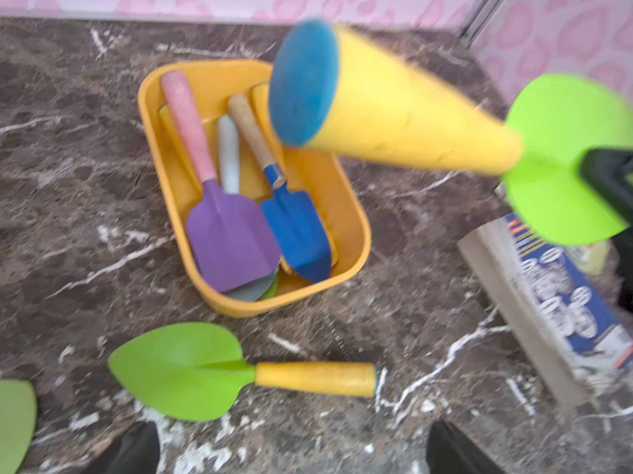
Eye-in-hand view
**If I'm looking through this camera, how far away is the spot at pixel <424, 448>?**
11.5 in.

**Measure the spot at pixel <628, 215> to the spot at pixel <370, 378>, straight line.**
7.3 in.

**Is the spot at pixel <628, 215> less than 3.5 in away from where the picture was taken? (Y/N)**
N.

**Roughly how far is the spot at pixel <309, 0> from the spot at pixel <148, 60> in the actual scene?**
11.1 in.

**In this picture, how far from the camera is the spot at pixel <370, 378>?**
10.4 in.

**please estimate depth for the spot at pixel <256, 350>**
11.2 in.

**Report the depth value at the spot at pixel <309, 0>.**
21.1 in.

